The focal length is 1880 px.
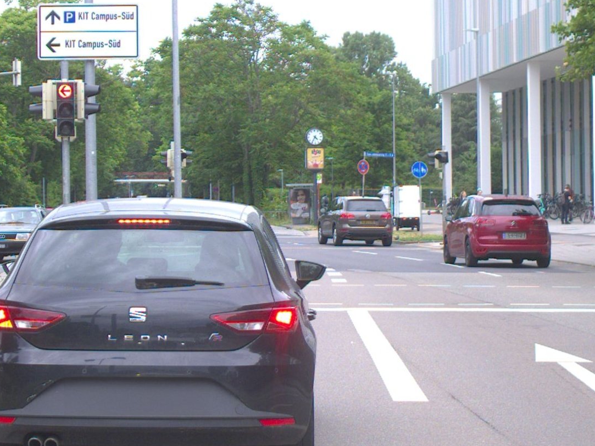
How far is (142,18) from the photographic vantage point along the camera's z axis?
3225cm

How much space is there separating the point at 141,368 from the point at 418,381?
21.7 feet

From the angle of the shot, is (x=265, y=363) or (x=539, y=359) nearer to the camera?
(x=265, y=363)

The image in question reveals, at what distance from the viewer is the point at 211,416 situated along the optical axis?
8.63 meters

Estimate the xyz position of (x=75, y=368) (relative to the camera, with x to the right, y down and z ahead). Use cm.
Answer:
(-103, 67, 868)

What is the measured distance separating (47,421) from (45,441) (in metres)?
0.09

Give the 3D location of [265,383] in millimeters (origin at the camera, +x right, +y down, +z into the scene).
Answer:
(-147, 742, 8745)

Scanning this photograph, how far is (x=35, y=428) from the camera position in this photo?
8.68 meters

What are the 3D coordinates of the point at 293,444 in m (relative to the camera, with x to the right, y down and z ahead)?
(-0.02, 1.02, 8.75)

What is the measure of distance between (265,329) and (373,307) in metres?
15.0

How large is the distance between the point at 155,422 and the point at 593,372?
7916mm

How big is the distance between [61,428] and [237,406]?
2.67 ft

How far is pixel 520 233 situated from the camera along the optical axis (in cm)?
3996

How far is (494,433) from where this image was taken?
39.0 ft

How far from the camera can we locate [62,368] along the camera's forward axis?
8.73 metres

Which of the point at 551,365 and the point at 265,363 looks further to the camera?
the point at 551,365

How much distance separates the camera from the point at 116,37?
32.2 meters

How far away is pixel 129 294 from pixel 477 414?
4.79 meters

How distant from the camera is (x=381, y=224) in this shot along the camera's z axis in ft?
203

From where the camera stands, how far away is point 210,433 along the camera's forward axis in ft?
28.1
